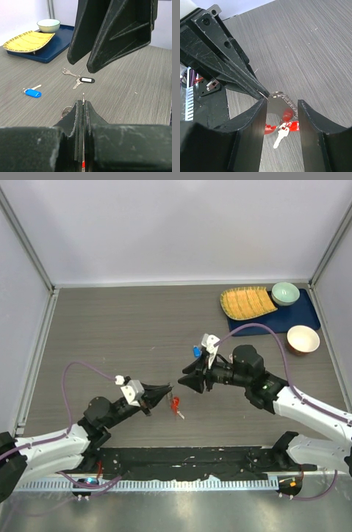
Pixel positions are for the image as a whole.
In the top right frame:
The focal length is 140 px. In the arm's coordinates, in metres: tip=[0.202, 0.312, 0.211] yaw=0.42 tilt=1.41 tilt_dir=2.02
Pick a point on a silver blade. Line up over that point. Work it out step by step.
Silver blade: at (281, 137)
Where the gripper would land: (297, 137)
Gap right in the image: about -0.038 m
Gap up in the image: about -0.001 m
Image right, in the arm's axes = (cos(yaw), sin(yaw)) = (cos(0.42), sin(0.42)) = (0.913, 0.408)
Image up, in the arm's axes = (-sin(yaw), cos(yaw)) = (-0.408, 0.913)
Move = gap right * image right + gap up * image up = -0.038 * (0.913, 0.408) + (-0.001) * (-0.408, 0.913) = (-0.034, -0.016) m
Goal = tip + move = (0.202, 0.312) + (-0.034, -0.016) = (0.168, 0.296) m
Length of the move = sqrt((-0.034)^2 + (-0.016)^2) = 0.038 m
Already lined up (within 0.02 m)? 0.038 >= 0.02, so no
